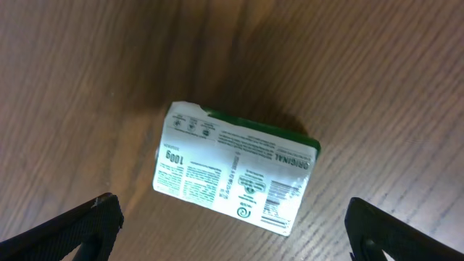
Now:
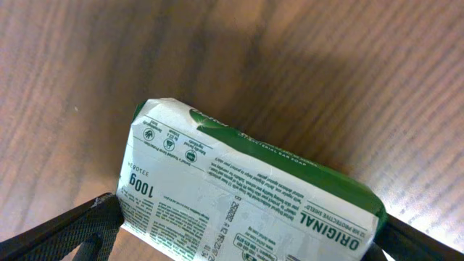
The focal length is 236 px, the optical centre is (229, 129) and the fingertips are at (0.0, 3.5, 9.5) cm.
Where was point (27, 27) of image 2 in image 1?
[76, 40]
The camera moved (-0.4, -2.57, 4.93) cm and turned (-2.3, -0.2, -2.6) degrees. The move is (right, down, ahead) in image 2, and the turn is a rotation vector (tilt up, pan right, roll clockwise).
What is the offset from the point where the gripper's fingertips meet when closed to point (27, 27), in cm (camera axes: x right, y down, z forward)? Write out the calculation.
In image 1: (76, 40)
Lens distortion: small
Without the rotation = (76, 40) rotated by (2.3, 0.2, 2.6) degrees = (79, 22)
Parallax in x = 79 - 27 = 52 px
Pixels from centre = 79 - 229 = -150 px
Depth = (focal length * move right - pixels from centre * move ahead) / parallax = (236 * (-0.4) - (-150) * 4.93) / 52 = (-94.4 - (-739.5)) / 52 = 645.1 / 52 = 12.4 cm
Right of the camera ~ -10.8 cm
Down from the camera ~ -5.4 cm
Offset = (right, down, depth) - fingertips = (-10.8, -5.4, 12.4) - (0.0, 3.5, 9.5) = (-10.8, -8.9, 2.9) cm
Between the fingers? no
